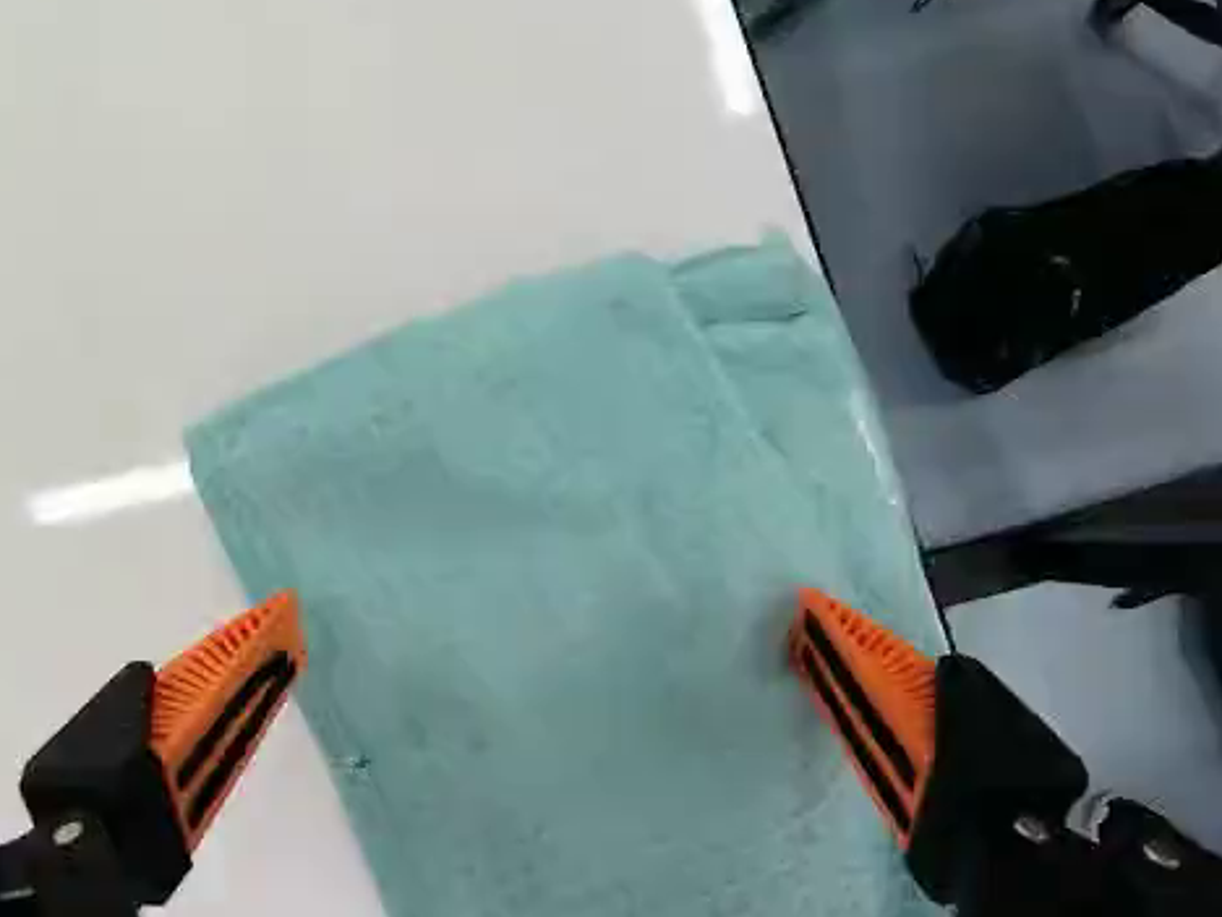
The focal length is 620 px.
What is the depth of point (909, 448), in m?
1.011
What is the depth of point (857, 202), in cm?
105.1
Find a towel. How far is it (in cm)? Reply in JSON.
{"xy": [520, 442], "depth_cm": 18.7}
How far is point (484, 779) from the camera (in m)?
0.182
